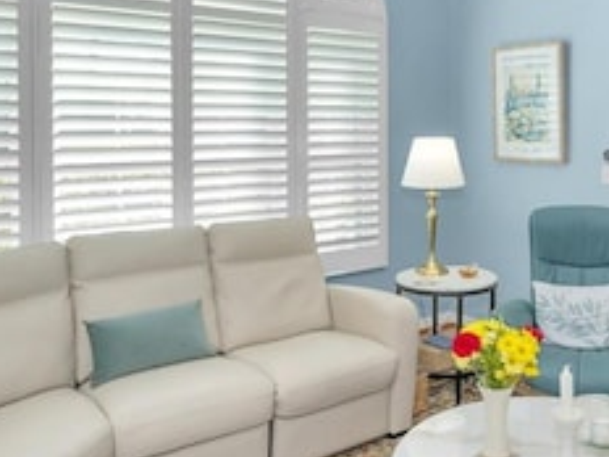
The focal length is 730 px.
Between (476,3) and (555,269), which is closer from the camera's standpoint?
(555,269)

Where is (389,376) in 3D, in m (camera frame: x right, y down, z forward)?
(0.40, 0.64, 3.30)

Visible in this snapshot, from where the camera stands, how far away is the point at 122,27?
12.2ft

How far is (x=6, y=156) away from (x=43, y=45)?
52cm

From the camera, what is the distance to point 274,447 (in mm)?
3123

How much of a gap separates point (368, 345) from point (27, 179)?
1700 mm

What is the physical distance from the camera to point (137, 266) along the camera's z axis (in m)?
3.39

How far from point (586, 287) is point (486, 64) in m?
1.76

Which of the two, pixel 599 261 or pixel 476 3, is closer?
pixel 599 261

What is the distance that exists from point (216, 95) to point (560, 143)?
76.7 inches

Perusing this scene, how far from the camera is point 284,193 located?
14.0ft

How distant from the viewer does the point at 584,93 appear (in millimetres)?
3918

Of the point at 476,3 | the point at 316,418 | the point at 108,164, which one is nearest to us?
the point at 316,418

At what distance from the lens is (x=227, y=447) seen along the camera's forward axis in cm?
301

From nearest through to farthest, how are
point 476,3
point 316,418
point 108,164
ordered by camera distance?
point 316,418 → point 108,164 → point 476,3

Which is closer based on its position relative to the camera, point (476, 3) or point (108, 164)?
point (108, 164)

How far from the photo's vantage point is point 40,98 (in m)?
3.57

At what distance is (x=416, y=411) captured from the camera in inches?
143

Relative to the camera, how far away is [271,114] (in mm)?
4182

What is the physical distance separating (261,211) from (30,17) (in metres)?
1.49

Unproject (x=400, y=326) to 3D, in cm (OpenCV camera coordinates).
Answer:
(46, 43, 335)

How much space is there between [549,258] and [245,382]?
1.59 meters

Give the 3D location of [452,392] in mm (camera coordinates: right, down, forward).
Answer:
(817, 863, 3947)
